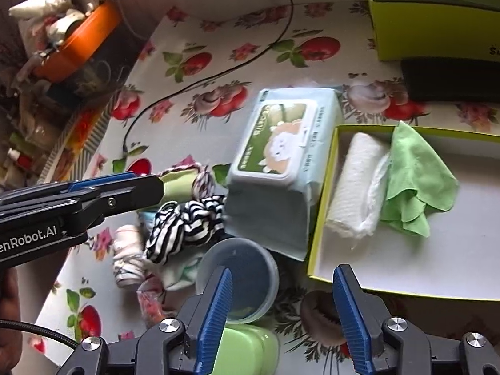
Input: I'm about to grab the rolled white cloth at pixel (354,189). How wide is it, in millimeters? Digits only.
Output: 43
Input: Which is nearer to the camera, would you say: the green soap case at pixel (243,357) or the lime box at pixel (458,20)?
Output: green soap case
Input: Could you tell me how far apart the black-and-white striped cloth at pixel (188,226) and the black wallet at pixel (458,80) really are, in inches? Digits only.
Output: 14.0
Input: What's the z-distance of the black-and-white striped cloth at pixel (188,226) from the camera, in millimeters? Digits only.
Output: 239
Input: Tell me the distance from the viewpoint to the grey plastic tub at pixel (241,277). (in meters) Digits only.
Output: 0.209
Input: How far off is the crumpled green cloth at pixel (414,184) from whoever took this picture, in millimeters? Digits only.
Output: 210
